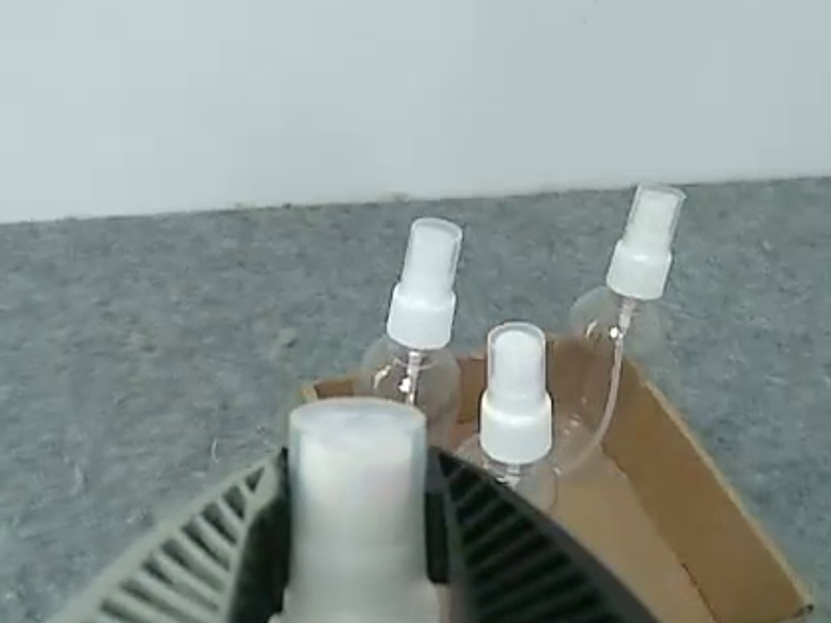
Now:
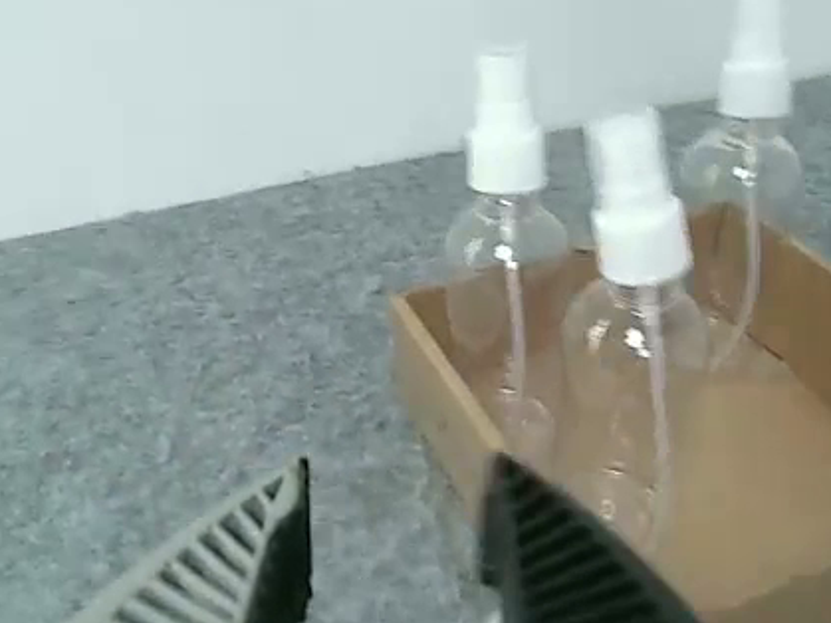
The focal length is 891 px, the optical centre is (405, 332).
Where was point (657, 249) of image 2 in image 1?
[526, 440]
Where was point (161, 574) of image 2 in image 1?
on the gripper
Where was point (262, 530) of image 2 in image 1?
on the gripper
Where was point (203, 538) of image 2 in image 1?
on the gripper
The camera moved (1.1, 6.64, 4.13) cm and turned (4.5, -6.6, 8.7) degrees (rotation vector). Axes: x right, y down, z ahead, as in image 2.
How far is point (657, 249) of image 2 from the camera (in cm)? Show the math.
Same point in image 1: (526, 440)
Lens distortion: small
Without the rotation = (526, 440) rotated by (-4.5, 6.6, -8.7) degrees = (656, 487)
Parallax in y = 487 − 249 = 238 px
Pixels from centre = 487 − 332 = 155 px
Depth = (focal length × move down − pixels from centre × move ahead) / parallax = (891 × 6.64 − 155 × 4.13) / 238 = (5916.24 − 640.15) / 238 = 5276.09 / 238 = 22.2 cm
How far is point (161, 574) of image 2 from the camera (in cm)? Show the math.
Same point in image 1: it moves with the camera, so can't triangulate
Depth ≈ 10.0 cm
